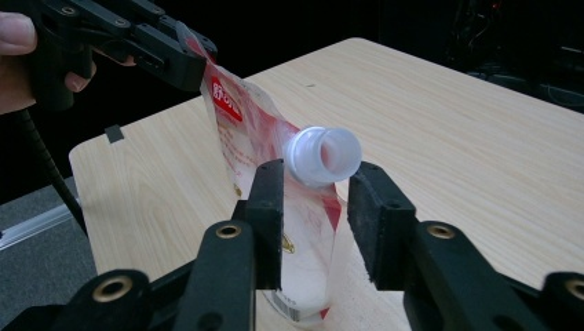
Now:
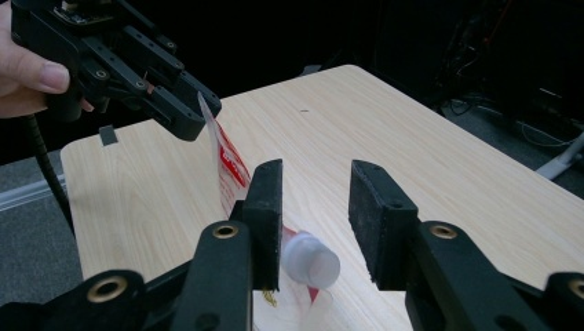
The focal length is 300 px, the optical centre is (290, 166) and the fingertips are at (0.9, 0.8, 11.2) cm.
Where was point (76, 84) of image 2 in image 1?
[44, 35]
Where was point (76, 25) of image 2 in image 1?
out of view
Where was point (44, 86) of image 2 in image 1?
[7, 44]
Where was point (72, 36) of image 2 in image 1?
out of view
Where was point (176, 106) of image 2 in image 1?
[167, 43]
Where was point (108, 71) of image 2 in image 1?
[76, 8]
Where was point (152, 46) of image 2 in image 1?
out of view
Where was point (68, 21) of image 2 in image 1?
out of view
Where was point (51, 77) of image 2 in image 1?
[12, 31]
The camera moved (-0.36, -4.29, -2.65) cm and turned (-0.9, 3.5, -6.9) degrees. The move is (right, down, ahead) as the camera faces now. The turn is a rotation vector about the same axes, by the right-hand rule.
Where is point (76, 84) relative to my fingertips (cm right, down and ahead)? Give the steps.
Match in image 1: (44, 35)
Lens distortion: small
Without the rotation = (44, 35) rotated by (0.9, -3.5, 6.9) degrees = (29, -9)
Disparity in y = -9 - 84 = -93 px
Pixels from centre = -9 - 166 = -175 px
Depth = (focal length * move down - pixels from centre * move ahead) / disparity = (300 * (-4.29) - (-175) * (-2.65)) / (-93) = (-1287 - 463.75) / (-93) = -1750.75 / (-93) = 18.8 cm
Right of the camera ≈ -13.6 cm
Down from the camera ≈ -5.2 cm
From the fingertips = (right, down, depth) - fingertips = (-13.6, -5.2, 18.8) - (0.9, 0.8, 11.2) = (-14.5, -6.0, 7.6) cm
Between the fingers? no
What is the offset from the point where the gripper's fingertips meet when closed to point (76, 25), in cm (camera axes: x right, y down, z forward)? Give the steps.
Match in image 1: out of view, so can't triangulate
Depth ≈ 18.6 cm
Right of the camera ≈ -13.5 cm
Down from the camera ≈ -8.8 cm
From the fingertips = (right, down, depth) - fingertips = (-13.5, -8.8, 18.6) - (0.9, 0.8, 11.2) = (-14.4, -9.6, 7.4) cm
Between the fingers? no
